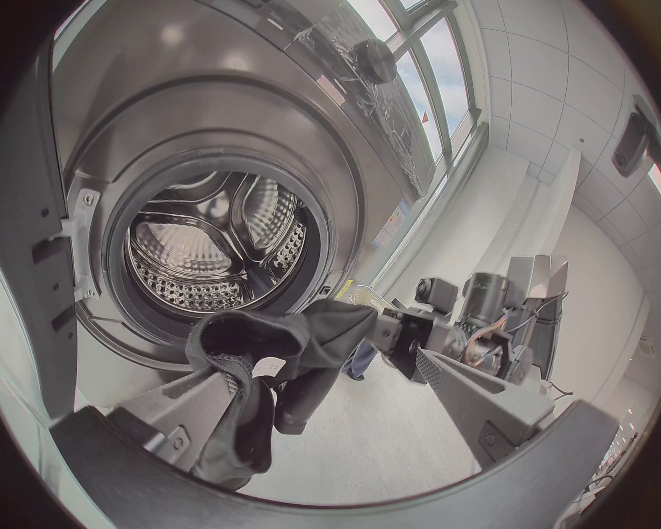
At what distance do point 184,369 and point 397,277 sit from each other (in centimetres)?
221.5

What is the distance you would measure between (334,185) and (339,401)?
0.806 m

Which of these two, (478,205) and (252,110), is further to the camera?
(478,205)

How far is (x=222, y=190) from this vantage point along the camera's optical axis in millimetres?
374

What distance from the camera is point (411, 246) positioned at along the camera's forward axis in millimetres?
2029

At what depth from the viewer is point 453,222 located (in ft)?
6.549

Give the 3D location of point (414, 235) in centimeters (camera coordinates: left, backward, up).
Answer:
(-101.6, -201.2, 34.5)

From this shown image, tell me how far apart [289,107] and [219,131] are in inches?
2.86

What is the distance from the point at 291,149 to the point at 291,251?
406mm

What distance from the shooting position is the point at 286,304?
0.352m

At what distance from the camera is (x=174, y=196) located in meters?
0.314

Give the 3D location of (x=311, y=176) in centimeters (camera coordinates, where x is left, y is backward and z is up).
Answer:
(2.3, -20.7, 10.8)

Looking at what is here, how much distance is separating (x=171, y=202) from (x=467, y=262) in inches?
103.70

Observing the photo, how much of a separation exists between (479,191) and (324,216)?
2.685 meters

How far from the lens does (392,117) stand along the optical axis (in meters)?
0.195

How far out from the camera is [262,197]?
1.549 feet

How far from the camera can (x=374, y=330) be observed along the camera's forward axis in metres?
0.145

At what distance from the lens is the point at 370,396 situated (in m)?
0.751

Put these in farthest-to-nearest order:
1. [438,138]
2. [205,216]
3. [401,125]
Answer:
1. [438,138]
2. [205,216]
3. [401,125]

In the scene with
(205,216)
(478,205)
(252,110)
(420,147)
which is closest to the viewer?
(252,110)

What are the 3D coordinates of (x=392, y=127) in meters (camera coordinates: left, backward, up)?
(-0.088, -0.204, 0.191)

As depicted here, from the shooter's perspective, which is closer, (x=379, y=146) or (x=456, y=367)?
(x=456, y=367)

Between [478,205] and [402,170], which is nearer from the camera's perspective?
[402,170]
